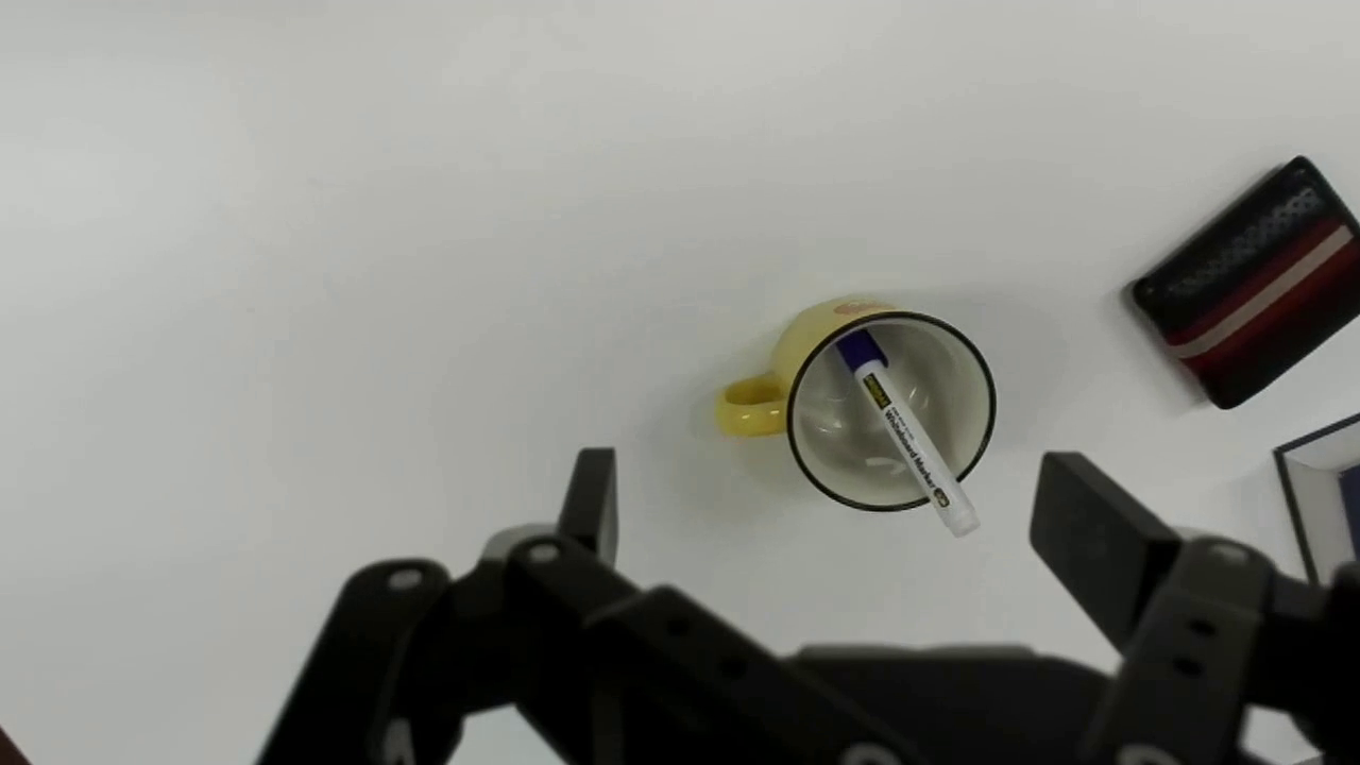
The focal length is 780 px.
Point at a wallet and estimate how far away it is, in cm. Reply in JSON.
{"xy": [1248, 287], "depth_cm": 40.8}
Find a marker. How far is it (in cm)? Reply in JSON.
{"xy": [910, 432], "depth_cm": 36.6}
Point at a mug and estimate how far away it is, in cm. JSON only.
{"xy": [946, 371], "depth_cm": 39.0}
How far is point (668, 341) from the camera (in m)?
0.429
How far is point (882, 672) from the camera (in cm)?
9.4
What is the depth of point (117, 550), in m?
0.456
